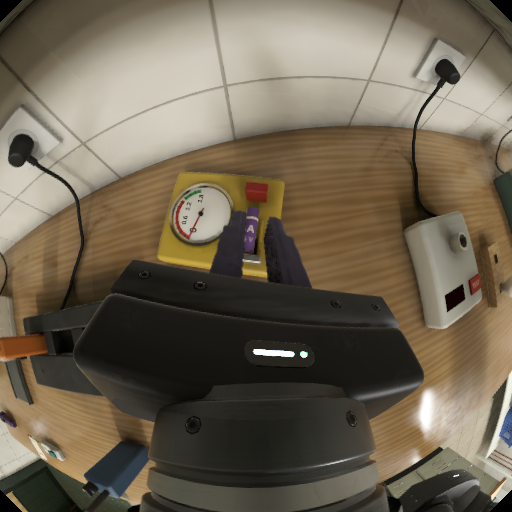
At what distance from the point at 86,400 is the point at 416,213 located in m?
0.63

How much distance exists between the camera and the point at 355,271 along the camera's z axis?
0.796 ft

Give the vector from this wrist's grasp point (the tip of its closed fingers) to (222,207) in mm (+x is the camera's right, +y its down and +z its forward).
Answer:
(-38, -30, 51)

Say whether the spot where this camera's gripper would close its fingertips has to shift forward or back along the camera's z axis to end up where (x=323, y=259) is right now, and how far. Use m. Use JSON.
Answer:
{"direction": "forward", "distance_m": 0.063}

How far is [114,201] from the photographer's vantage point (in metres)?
0.27

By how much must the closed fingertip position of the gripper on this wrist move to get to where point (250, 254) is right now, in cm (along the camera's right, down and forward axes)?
(-0.5, 2.5, 2.5)

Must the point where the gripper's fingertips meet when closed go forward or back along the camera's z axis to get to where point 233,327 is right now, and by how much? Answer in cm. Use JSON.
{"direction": "back", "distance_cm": 12.8}

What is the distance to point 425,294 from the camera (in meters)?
0.22

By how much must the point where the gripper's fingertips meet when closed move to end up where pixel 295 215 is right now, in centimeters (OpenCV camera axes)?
(5.1, -2.5, 7.4)

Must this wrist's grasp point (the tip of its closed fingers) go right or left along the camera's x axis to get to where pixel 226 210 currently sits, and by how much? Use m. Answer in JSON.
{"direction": "left", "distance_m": 0.033}

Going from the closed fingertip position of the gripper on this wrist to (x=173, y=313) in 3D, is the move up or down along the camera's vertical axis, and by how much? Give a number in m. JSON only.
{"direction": "down", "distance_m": 0.043}

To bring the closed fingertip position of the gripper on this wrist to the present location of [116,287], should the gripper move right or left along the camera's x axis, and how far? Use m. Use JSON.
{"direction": "left", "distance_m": 0.045}

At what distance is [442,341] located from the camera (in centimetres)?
21.7

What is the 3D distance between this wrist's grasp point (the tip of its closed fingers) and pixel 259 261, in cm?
3.9

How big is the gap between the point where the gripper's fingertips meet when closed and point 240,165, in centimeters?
13.7

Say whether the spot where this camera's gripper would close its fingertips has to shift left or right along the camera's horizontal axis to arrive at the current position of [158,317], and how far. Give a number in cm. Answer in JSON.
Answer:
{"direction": "left", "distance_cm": 2.6}

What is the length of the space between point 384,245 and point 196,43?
0.33 m

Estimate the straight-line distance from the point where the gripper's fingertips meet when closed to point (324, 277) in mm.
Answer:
115

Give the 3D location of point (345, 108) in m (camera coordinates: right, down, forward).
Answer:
(0.139, -0.230, 0.248)

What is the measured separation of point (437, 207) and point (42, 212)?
737 mm
